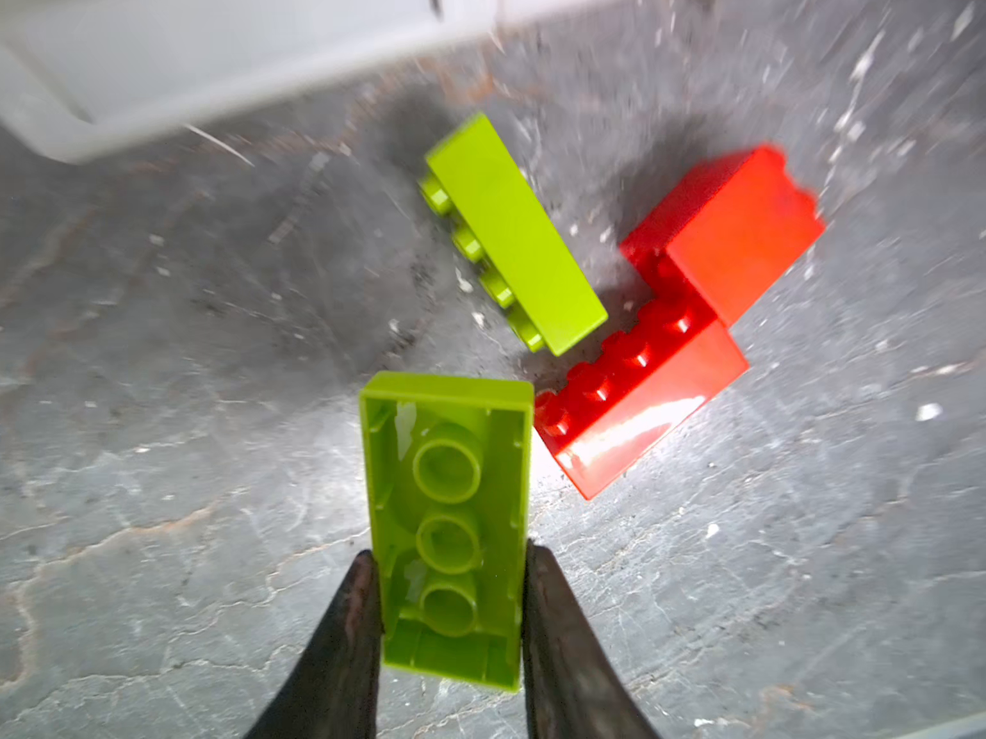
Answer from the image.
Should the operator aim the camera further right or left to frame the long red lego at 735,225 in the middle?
right

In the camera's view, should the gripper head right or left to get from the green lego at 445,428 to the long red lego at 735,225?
right

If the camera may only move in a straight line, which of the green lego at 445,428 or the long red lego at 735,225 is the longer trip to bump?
the long red lego

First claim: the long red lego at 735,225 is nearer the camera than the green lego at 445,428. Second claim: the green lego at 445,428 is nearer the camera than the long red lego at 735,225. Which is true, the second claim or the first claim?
the second claim

